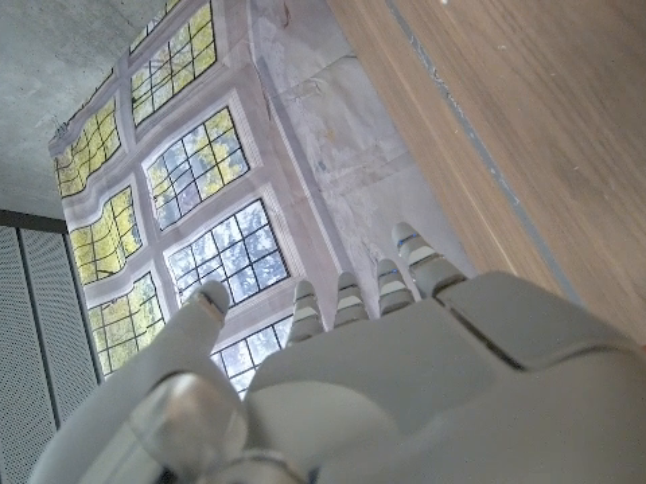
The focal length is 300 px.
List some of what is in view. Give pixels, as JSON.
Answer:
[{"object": "window backdrop", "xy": [199, 162]}]

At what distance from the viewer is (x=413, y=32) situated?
12.44 inches

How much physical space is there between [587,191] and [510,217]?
0.389 ft

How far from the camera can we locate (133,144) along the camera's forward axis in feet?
2.52

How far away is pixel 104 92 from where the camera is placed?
2.845 feet

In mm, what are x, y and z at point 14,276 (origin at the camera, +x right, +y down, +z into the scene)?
(-1269, 130, 1159)

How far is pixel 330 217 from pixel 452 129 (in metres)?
0.28

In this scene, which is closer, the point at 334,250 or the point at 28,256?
the point at 334,250

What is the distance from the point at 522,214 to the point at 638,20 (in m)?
0.18

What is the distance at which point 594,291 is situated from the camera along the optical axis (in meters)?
0.23

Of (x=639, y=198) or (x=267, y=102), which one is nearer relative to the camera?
(x=639, y=198)

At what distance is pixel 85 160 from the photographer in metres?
0.85

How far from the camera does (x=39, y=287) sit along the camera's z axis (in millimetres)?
1211

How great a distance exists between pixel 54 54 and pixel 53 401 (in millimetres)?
1108

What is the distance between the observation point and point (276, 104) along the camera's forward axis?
64.7 centimetres

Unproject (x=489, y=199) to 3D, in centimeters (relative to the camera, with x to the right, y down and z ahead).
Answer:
(17.8, -4.2, 33.4)

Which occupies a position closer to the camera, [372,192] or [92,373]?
[372,192]

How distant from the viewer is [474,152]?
0.31m
